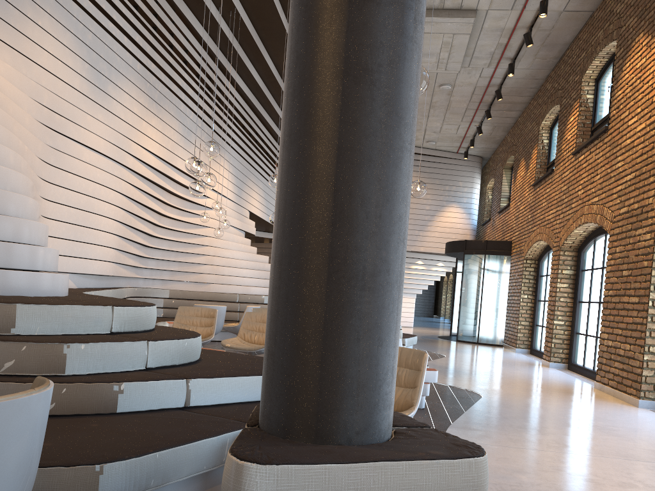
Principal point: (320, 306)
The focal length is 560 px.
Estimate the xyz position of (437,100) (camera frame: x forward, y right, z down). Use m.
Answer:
(14.27, 2.96, -5.23)

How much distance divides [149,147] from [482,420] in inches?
228

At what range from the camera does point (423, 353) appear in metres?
3.55

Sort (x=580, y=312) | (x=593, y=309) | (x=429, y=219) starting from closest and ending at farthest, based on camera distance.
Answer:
1. (x=593, y=309)
2. (x=580, y=312)
3. (x=429, y=219)

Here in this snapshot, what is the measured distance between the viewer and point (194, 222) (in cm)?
1046

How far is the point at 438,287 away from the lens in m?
36.9

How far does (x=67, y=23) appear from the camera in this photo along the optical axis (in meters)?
5.84

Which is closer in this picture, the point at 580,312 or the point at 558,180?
the point at 580,312

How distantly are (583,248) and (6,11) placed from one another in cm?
920

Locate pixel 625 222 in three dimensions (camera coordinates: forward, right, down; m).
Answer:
(7.52, 4.06, -1.12)

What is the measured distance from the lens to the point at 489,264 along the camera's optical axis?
14.9 m

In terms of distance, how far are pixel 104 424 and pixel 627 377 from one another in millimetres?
6559

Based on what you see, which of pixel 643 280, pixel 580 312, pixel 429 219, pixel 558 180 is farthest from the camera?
pixel 429 219

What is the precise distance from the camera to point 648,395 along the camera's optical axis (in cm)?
667

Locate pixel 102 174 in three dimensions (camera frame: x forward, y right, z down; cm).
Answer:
(675, -261, -158)

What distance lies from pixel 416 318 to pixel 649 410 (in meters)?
25.0

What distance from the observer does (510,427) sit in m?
5.07

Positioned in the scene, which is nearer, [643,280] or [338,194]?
[338,194]

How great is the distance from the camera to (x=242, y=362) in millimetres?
3955

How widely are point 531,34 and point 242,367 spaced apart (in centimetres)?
940

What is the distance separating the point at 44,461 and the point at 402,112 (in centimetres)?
179

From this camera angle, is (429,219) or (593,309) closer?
(593,309)

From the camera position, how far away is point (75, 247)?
20.6 feet
